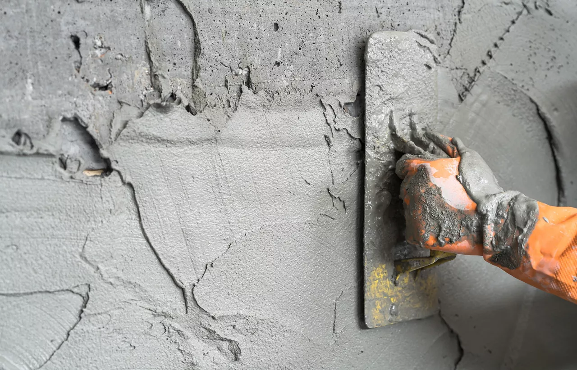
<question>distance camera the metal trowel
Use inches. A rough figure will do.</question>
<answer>22 inches</answer>
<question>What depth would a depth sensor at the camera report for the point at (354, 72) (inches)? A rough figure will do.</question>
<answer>21 inches</answer>
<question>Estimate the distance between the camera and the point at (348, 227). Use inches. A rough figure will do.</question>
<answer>22 inches</answer>
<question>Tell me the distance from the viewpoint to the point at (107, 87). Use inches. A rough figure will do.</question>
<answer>18 inches</answer>
